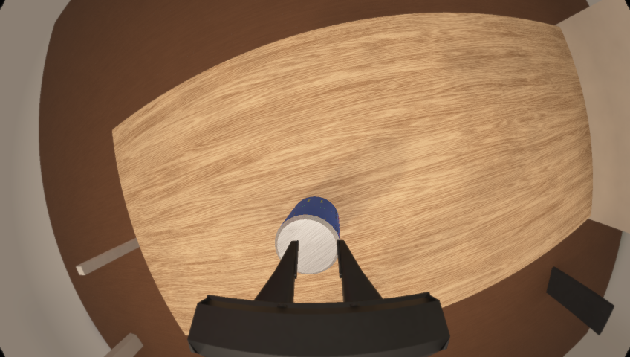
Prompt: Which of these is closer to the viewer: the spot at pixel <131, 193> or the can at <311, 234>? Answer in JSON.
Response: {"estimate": "can at <311, 234>"}

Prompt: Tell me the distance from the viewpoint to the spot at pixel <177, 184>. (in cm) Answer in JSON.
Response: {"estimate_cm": 36.2}

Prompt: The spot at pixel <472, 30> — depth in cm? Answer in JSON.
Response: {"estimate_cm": 27.8}

